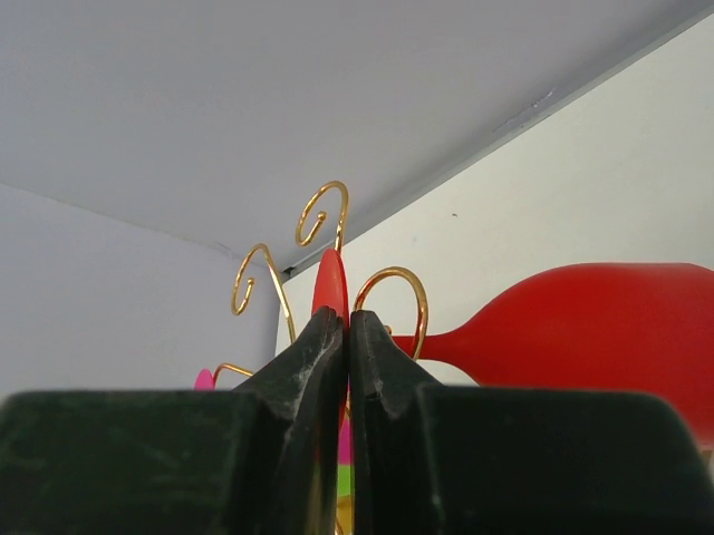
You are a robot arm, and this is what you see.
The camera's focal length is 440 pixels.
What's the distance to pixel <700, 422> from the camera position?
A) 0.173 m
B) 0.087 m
A
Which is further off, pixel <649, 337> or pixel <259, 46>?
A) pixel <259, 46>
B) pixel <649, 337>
A
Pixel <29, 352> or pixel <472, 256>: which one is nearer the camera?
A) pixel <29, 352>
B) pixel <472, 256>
B
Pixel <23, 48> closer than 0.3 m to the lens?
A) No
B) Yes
A
